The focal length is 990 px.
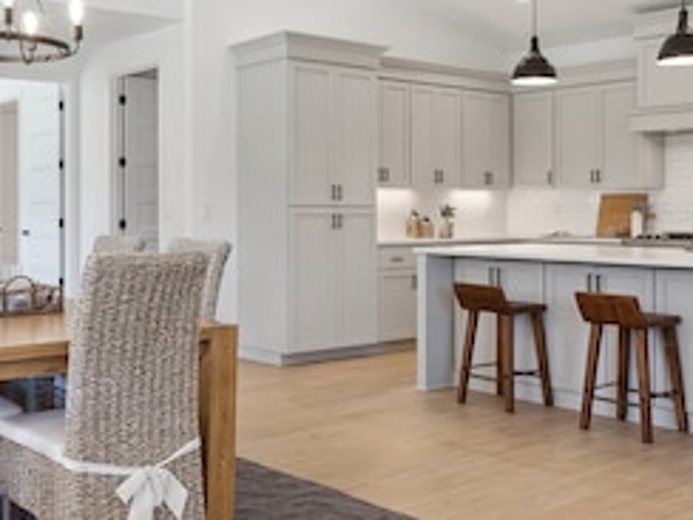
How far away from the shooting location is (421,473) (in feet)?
14.0

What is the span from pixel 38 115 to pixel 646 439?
6742mm

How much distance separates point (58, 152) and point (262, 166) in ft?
8.88

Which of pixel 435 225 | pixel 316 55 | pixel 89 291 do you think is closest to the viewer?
pixel 89 291

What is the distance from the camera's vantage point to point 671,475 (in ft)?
13.9

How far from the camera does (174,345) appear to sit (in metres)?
2.79

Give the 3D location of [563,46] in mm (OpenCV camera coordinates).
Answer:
(1930, -1906, 8975)

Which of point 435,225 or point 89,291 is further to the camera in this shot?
point 435,225

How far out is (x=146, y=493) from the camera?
2.73m

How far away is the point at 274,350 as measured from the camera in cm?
725

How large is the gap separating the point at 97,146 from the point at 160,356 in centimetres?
612

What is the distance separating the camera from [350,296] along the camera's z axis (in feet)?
24.9

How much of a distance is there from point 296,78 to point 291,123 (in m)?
0.34

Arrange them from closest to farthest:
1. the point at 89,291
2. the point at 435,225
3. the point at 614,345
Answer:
the point at 89,291 → the point at 614,345 → the point at 435,225

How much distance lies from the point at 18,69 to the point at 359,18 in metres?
2.99

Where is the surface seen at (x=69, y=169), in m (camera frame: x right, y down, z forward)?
(-2.53, -0.83, 8.85)

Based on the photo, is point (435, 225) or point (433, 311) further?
point (435, 225)

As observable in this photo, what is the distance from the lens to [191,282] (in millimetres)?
2753

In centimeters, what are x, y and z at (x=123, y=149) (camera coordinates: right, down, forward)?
(-190, -94, 830)

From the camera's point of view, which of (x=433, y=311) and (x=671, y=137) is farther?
(x=671, y=137)

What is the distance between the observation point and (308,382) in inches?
257

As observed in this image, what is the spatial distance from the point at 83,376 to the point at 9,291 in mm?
984

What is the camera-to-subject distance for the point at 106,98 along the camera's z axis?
8.39m
